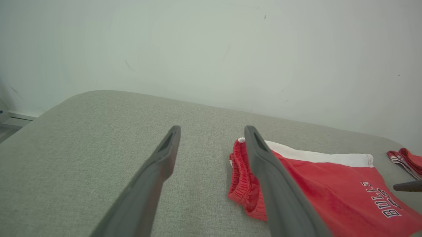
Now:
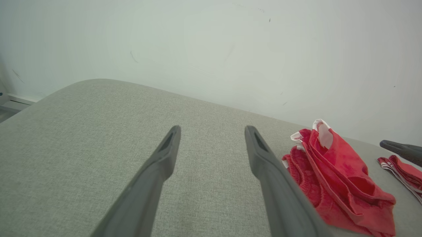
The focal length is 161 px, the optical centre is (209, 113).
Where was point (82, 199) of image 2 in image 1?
[81, 224]
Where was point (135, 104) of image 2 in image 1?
[132, 115]
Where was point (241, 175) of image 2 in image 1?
hidden
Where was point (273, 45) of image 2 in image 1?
[271, 42]
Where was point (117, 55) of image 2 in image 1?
[113, 64]
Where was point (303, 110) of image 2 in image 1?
[306, 106]
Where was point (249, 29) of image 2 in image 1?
[244, 28]
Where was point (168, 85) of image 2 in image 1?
[167, 91]
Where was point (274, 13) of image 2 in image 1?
[269, 9]
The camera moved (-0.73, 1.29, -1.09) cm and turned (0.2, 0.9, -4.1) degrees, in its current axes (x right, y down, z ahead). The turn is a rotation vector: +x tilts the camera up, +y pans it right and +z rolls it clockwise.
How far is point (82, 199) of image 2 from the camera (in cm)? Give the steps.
Same point in image 1: (81, 224)
Lens distortion: too large to triangulate
Depth by eye ≈ 16.7 cm
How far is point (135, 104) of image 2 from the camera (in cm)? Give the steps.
Same point in image 1: (132, 115)
Lens distortion: small
Corrected for the turn = (132, 115) rotated by (-0.2, -0.9, 4.1) degrees = (129, 110)
Shift in x = 129 - 135 = -6 px, too small to triangulate
Depth by eye ≈ 33.0 cm
